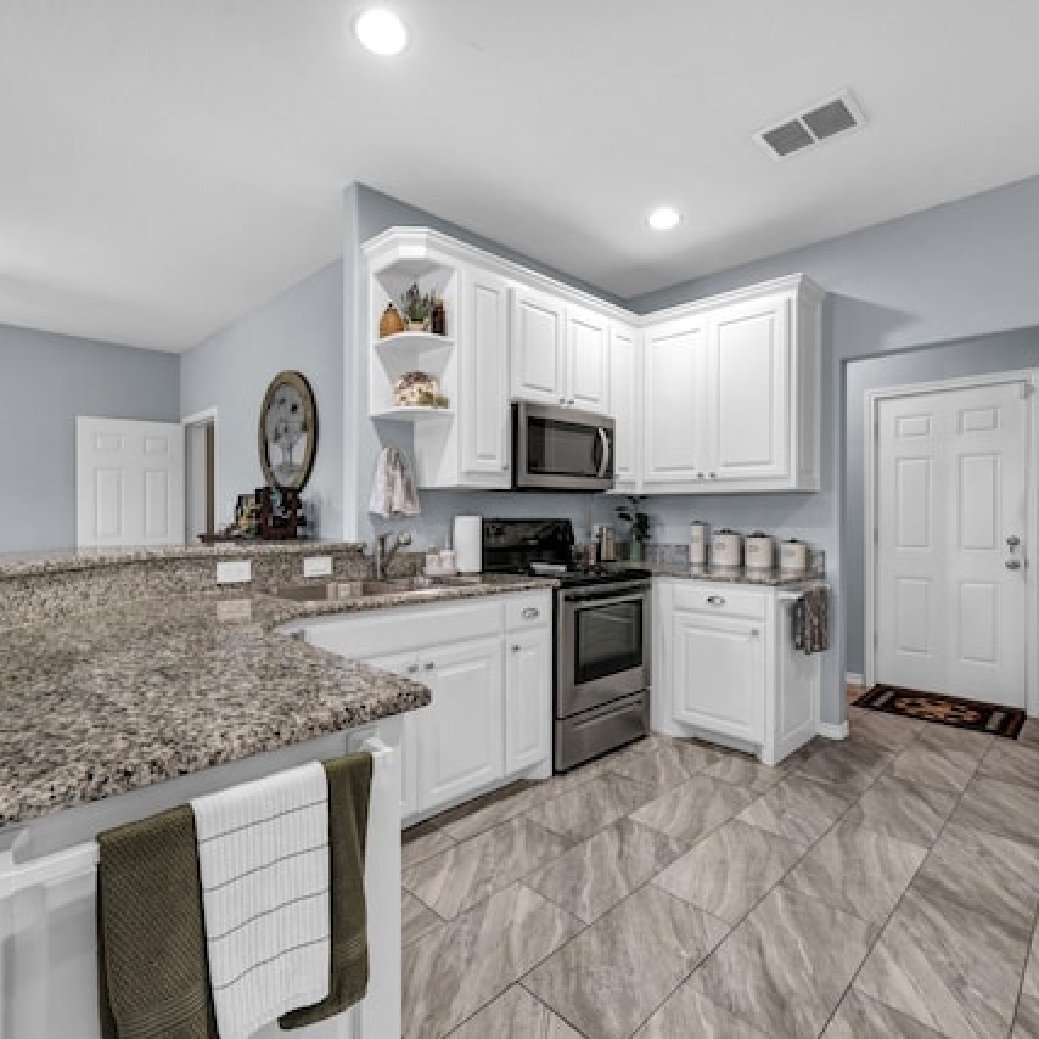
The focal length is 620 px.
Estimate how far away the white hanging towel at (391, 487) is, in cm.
278.3
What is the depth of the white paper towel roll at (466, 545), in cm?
308.0
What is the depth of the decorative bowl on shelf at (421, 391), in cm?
274.6
